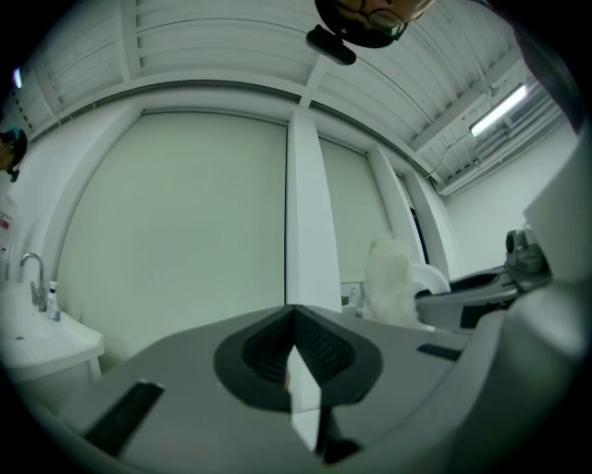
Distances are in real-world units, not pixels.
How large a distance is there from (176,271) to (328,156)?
141.8cm

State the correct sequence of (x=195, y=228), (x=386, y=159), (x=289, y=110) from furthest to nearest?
(x=386, y=159) > (x=289, y=110) > (x=195, y=228)

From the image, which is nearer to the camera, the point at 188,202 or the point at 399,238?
the point at 188,202

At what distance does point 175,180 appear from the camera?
2.029ft

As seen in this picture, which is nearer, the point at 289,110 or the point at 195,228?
the point at 195,228

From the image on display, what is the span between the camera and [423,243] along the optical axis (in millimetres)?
1486

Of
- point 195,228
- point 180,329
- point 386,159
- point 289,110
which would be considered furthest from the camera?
point 386,159

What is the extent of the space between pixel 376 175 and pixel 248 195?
1.369 metres

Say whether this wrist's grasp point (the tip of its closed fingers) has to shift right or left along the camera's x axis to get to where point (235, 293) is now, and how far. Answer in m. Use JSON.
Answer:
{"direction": "left", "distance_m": 0.290}

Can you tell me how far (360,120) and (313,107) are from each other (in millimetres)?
520

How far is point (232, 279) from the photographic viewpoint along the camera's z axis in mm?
603

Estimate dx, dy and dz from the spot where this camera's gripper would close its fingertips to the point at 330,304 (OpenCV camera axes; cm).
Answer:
(13.7, 24.0, 44.8)

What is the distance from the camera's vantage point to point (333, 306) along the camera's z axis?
21.94 inches

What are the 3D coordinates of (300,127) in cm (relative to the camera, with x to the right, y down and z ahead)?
(2.6, -86.5, 95.1)

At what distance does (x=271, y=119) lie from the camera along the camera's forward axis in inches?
42.25

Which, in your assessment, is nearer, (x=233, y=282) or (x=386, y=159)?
(x=233, y=282)

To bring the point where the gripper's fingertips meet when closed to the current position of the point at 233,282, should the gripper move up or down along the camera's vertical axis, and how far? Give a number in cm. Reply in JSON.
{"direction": "down", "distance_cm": 16.5}

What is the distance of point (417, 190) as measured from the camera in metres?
1.579

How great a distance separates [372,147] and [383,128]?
269mm

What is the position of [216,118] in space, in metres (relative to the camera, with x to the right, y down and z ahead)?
(-0.676, -0.990, 0.881)

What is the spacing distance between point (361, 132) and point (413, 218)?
3.553 feet

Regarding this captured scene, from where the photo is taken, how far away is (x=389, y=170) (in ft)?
3.976

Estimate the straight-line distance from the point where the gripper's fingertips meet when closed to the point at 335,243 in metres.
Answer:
0.590

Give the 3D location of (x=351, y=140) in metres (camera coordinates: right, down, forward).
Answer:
(0.621, -1.079, 1.340)

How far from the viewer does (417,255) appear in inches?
36.63

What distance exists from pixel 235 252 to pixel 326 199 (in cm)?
55.6

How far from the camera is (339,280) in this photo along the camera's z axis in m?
0.610
